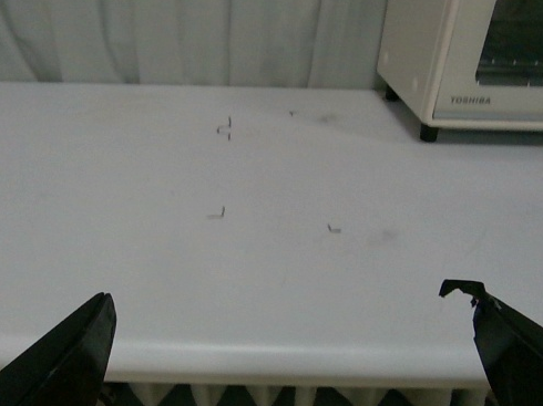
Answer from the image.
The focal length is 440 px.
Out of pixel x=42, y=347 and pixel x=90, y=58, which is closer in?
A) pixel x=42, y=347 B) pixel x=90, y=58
A
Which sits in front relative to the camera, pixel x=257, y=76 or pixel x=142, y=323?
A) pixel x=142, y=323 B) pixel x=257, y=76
A
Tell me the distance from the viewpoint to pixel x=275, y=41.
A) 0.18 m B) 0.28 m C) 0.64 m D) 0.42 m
C
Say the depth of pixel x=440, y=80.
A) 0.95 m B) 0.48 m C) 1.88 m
B
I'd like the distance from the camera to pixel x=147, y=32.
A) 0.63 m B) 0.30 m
A
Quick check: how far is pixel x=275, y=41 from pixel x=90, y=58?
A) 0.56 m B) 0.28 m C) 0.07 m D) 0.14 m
B
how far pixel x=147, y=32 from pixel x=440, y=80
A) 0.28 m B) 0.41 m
B
